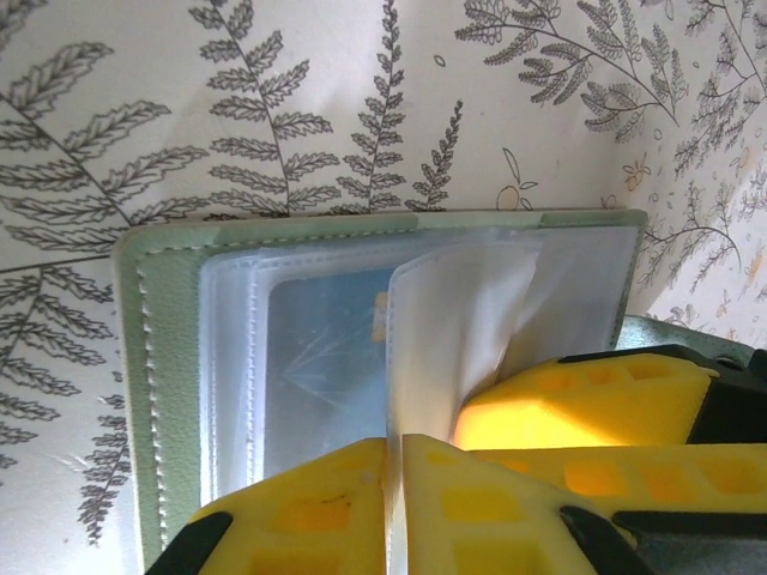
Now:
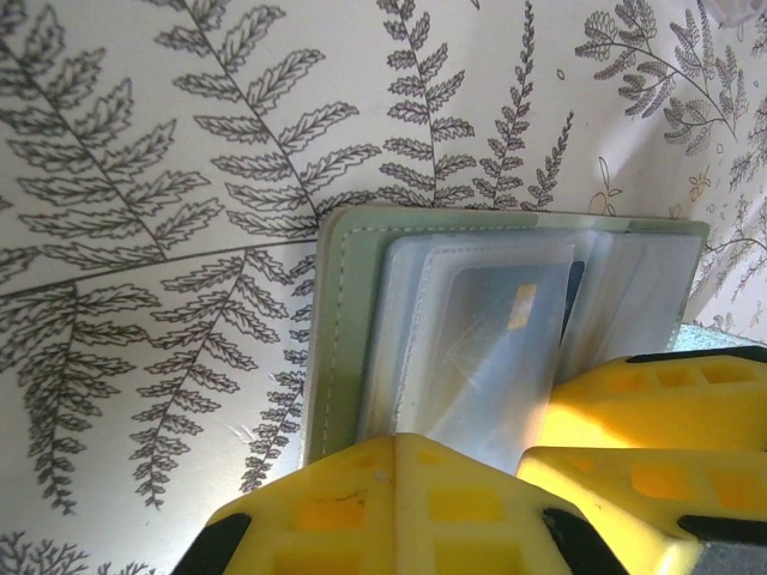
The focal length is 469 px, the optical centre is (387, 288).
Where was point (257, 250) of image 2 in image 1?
[56, 268]
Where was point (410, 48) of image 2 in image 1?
[230, 37]
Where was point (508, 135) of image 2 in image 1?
[378, 129]
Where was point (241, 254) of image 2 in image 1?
[35, 272]
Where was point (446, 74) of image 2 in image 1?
[284, 65]
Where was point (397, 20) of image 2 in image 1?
[207, 7]
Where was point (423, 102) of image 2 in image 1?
[257, 97]
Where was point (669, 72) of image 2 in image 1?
[582, 54]
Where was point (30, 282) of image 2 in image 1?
out of view
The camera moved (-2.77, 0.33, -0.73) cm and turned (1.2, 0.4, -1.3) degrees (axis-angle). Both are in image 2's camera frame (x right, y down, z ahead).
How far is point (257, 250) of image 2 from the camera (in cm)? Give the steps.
Same point in image 1: (56, 268)
Lens distortion: small
Corrected for the turn = (56, 268) rotated by (-1.2, -0.4, 1.3) degrees = (52, 270)
Disparity in x = 52 - 257 = -205 px
Pixels from centre = 52 - 387 = -335 px
Depth = (focal length * move right - pixels from centre * move ahead) / disparity = (469 * (-2.77) - (-335) * (-0.73)) / (-205) = (-1299.13 - 244.55) / (-205) = -1543.68 / (-205) = 7.5 cm
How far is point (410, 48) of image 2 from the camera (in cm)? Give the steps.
Same point in image 1: (230, 37)
Lens distortion: small
Corrected for the turn = (230, 37) rotated by (-1.2, -0.4, 1.3) degrees = (234, 45)
Disparity in x = 234 - 410 = -176 px
Pixels from centre = 234 - 387 = -153 px
Depth = (focal length * move right - pixels from centre * move ahead) / disparity = (469 * (-2.77) - (-153) * (-0.73)) / (-176) = (-1299.13 - 111.69) / (-176) = -1410.82 / (-176) = 8.0 cm
